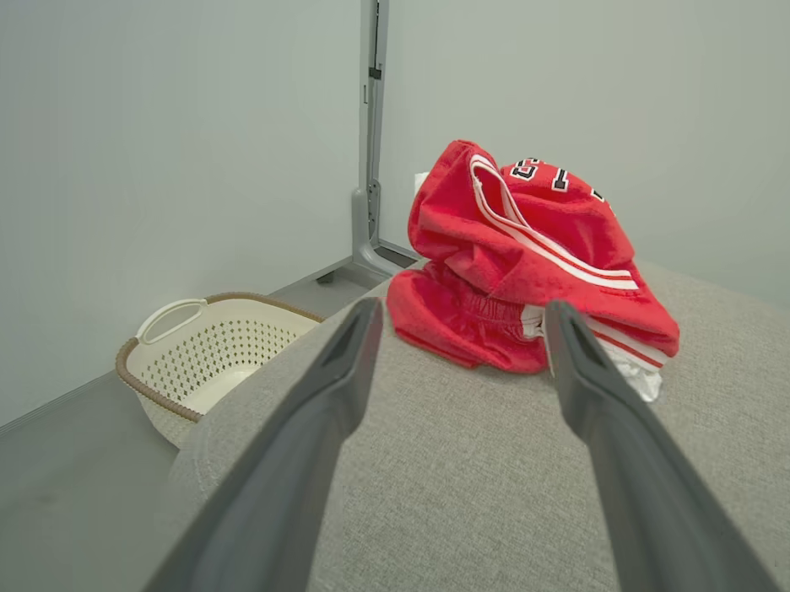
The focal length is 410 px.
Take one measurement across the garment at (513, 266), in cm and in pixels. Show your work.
True size ≈ 20.0 cm
Edge pixels: (409, 238), (665, 309)
Apparent size = sqrt((665 - 409)^2 + (309 - 238)^2) = 266 px
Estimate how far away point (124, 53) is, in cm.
48.3
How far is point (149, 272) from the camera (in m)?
0.60
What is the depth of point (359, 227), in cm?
98.6
